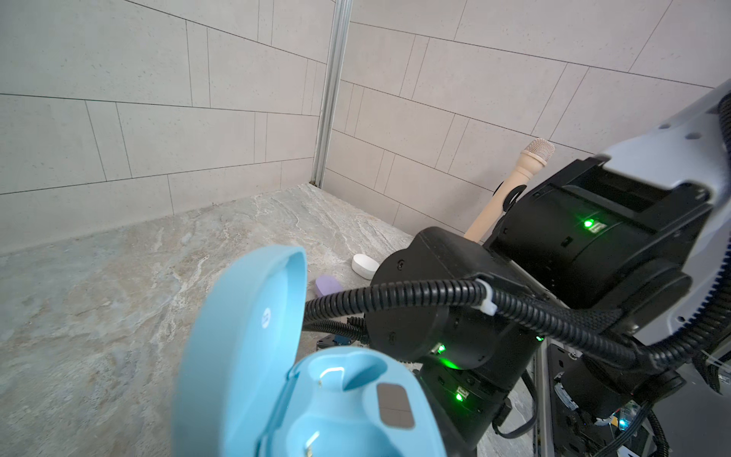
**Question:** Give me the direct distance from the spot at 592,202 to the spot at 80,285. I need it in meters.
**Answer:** 0.566 meters

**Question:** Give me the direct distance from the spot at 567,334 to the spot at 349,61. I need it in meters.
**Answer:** 0.827 meters

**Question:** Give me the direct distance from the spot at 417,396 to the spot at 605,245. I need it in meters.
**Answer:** 0.138 meters

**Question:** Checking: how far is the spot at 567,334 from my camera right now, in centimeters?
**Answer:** 11.7 centimeters

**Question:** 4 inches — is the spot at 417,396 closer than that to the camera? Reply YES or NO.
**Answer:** YES

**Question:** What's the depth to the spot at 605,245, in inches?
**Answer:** 5.3 inches

